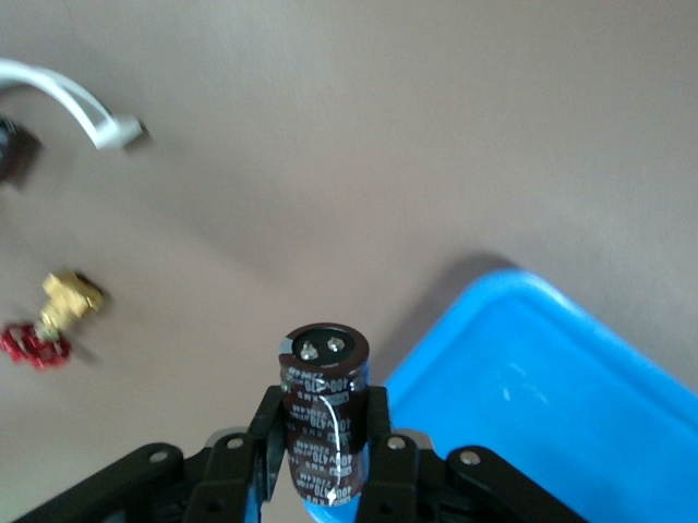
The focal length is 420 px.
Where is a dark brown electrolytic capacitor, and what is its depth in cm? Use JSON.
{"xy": [324, 376], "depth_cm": 12.9}
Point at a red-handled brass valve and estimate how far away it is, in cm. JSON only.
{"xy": [45, 327], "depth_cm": 33.2}
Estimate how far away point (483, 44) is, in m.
0.27
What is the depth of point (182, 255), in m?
0.33
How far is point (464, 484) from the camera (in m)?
0.10
